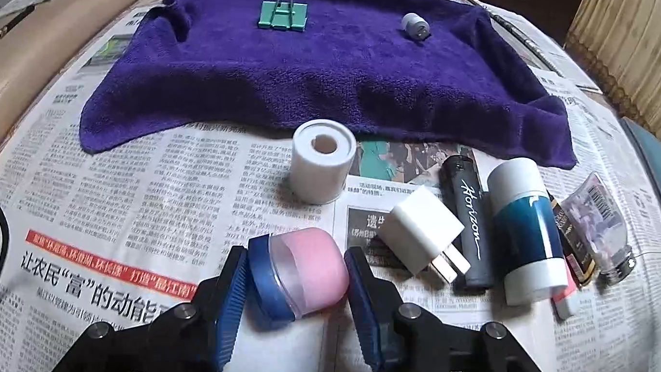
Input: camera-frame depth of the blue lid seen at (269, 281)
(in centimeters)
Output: Around 9.9 centimeters.
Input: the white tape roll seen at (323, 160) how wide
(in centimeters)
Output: Around 2.7 centimeters.
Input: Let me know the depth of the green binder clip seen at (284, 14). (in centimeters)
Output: Around 23.9 centimeters.
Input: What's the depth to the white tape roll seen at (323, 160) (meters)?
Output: Around 0.125 meters.
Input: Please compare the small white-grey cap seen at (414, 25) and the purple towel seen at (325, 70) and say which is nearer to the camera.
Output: The purple towel.
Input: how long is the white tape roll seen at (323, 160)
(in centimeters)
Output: Around 4.1 centimeters.
